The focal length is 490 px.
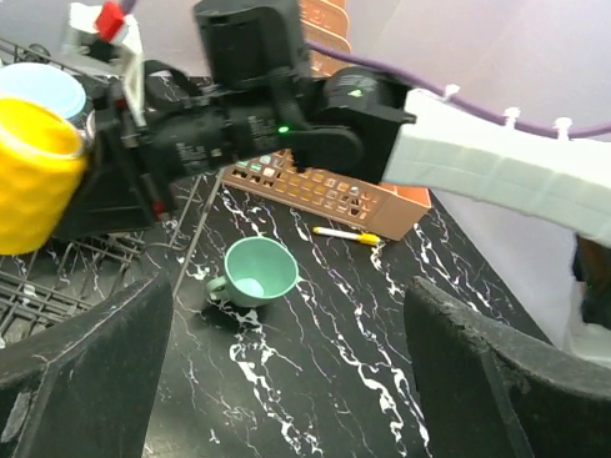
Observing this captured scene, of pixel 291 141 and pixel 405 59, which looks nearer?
pixel 291 141

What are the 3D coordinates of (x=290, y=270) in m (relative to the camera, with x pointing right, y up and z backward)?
(-0.019, -0.051, -0.607)

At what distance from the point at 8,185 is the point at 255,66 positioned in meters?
0.179

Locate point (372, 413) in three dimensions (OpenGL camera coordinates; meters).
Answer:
(0.081, -0.222, -0.593)

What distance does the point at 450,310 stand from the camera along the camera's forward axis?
11.2cm

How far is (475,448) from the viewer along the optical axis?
0.093 m

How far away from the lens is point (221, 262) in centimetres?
63.4

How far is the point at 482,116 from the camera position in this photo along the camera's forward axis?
0.346 m

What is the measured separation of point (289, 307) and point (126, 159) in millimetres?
351

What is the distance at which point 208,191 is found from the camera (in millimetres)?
701

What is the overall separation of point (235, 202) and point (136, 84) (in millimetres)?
393

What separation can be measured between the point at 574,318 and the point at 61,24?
0.740 meters

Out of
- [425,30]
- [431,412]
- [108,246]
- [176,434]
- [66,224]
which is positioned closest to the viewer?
[431,412]

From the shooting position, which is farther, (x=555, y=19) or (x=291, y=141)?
(x=555, y=19)

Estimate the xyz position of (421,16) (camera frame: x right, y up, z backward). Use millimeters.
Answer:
(232, 423, -972)

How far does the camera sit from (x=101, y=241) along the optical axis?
1.871ft

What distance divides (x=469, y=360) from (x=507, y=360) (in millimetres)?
13

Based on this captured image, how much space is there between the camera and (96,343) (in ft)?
0.306

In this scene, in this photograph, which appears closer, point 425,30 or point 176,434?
point 176,434

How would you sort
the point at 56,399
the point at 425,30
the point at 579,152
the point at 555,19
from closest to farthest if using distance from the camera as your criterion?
the point at 56,399 < the point at 579,152 < the point at 555,19 < the point at 425,30

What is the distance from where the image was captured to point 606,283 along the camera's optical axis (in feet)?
1.162

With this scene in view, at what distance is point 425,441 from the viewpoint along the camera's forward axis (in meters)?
0.602

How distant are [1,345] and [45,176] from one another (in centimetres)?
23.7
